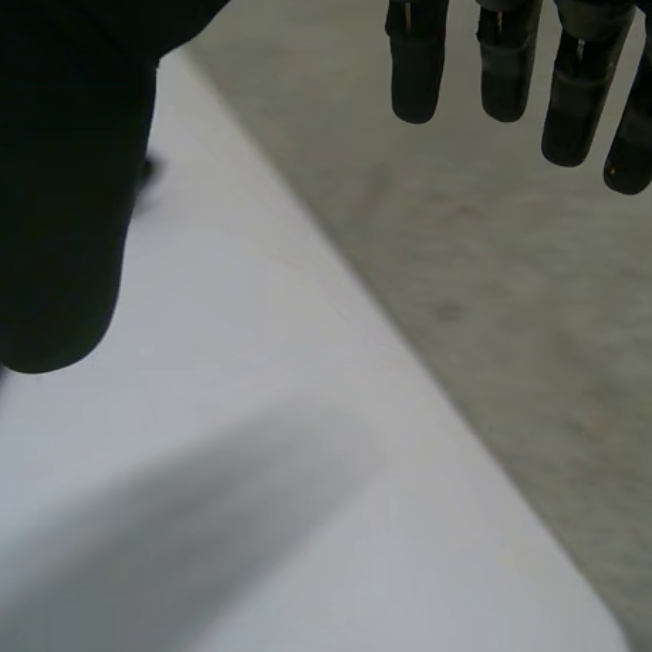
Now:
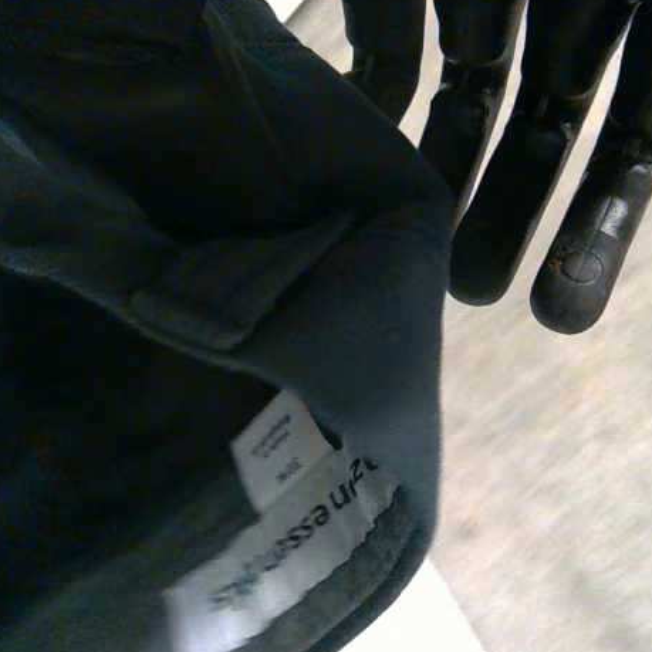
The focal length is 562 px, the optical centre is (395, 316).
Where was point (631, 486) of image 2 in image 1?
[613, 240]
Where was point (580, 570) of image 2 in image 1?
[562, 333]
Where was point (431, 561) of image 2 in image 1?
[412, 348]
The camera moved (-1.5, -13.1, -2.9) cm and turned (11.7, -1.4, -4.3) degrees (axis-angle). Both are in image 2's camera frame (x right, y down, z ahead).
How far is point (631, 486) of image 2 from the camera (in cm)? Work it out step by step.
Same point in image 1: (613, 240)
Lens distortion: small
Corrected for the turn = (613, 240) rotated by (-11.7, 1.4, 4.3) degrees = (629, 372)
Disparity in y = 372 − 486 = -114 px
Pixels from centre = 372 − 316 = 56 px
Depth = (focal length × move down − pixels from centre × move ahead) ÷ disparity = (562 × (-13.1) − 56 × (-2.9)) ÷ (-114) = (-7362.2 − (-162.4)) ÷ (-114) = -7199.8 ÷ (-114) = 63.2 cm
